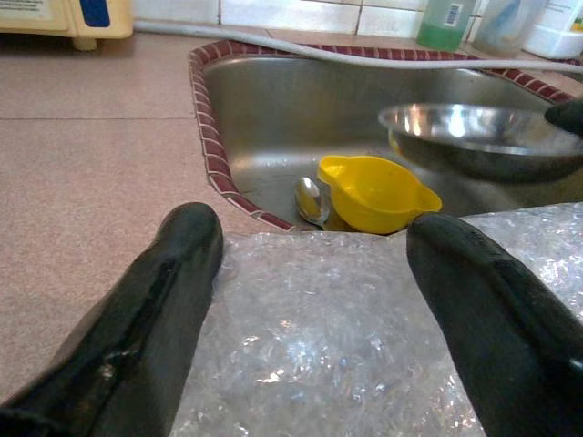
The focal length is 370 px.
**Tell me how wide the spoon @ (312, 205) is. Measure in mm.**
About 34 mm across.

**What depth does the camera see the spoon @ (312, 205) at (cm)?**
Approximately 41.5 cm.

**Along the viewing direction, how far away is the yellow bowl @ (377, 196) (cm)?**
Roughly 39.5 cm from the viewpoint.

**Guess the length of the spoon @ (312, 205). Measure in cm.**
It comes to about 5.3 cm.

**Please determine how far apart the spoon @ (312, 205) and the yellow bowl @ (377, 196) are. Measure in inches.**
2.8 in

